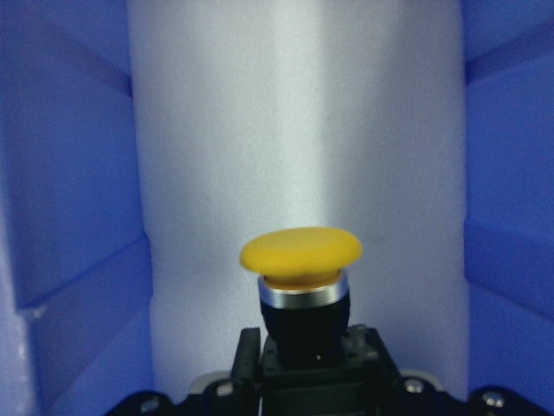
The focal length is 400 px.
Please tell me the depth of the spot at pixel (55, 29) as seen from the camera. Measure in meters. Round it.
0.13 meters
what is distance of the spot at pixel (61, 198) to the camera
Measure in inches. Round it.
5 inches
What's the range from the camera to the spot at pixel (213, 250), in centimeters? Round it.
22 centimeters
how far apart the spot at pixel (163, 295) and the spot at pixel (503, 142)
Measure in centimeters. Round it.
19 centimeters
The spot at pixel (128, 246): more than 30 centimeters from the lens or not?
No
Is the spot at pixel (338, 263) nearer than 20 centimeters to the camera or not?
Yes
